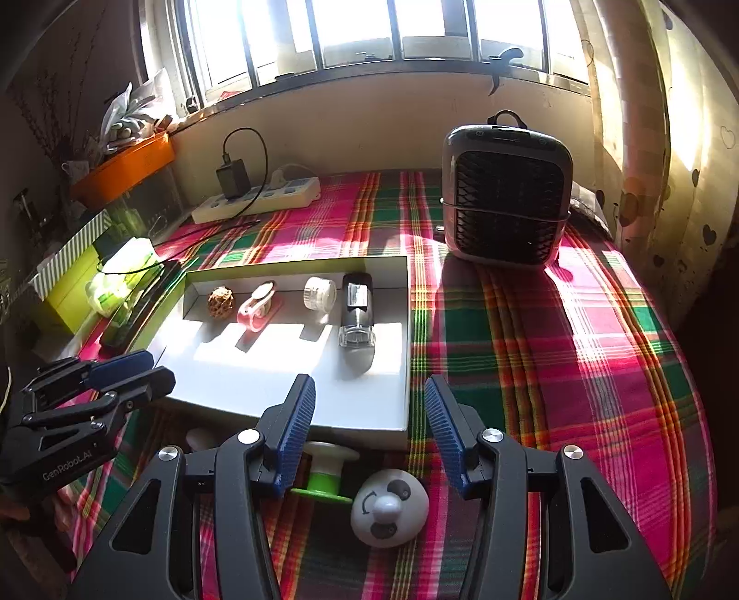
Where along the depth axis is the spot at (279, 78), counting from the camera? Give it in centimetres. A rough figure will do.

Roughly 39 cm

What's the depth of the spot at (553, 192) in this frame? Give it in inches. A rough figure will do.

Roughly 7 in

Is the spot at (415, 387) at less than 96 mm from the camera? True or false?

False

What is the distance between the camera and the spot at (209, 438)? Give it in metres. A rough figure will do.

Roughly 0.15 m

